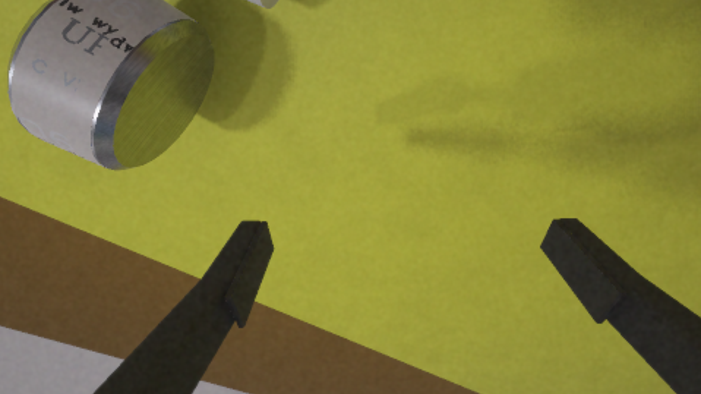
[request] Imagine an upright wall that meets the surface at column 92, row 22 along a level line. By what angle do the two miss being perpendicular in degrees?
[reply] approx. 59 deg
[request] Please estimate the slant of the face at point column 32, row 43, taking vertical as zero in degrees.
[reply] approx. 55 deg
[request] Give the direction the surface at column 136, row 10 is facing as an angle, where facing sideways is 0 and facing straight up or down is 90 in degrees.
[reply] approx. 11 deg
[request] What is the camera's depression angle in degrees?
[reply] approx. 47 deg
